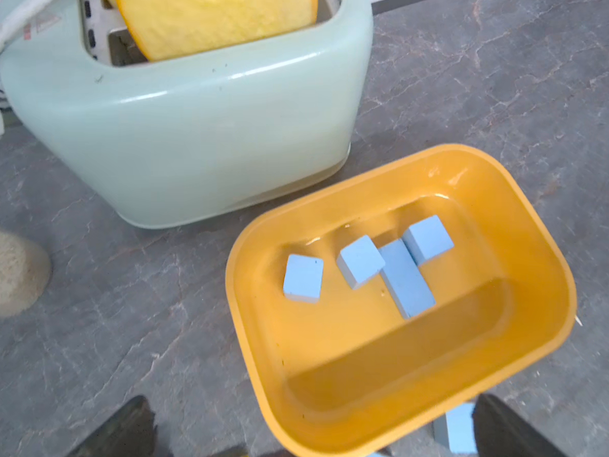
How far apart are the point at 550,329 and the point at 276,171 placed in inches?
9.24

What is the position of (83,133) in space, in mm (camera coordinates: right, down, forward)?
(-121, -49, 189)

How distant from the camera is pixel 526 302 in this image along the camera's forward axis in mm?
293

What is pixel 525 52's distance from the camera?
1.332 ft

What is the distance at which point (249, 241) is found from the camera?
0.264m

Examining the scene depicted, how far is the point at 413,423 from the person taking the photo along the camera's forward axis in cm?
22.5

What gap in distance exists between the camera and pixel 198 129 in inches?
8.25

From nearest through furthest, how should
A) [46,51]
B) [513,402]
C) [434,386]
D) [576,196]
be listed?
[46,51], [434,386], [513,402], [576,196]

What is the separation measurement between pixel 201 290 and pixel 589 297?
35.7 centimetres

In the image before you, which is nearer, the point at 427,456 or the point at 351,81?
the point at 351,81

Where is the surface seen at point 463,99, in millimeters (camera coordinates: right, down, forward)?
(182, -138, 382)

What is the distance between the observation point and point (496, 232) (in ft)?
1.013

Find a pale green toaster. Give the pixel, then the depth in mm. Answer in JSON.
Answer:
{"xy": [196, 135], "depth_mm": 214}

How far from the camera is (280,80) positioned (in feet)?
0.650

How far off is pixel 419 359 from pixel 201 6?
0.287 meters

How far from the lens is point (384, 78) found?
388mm

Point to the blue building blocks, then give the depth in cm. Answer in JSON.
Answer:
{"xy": [407, 278], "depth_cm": 30.0}

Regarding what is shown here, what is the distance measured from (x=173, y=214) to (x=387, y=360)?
0.695ft
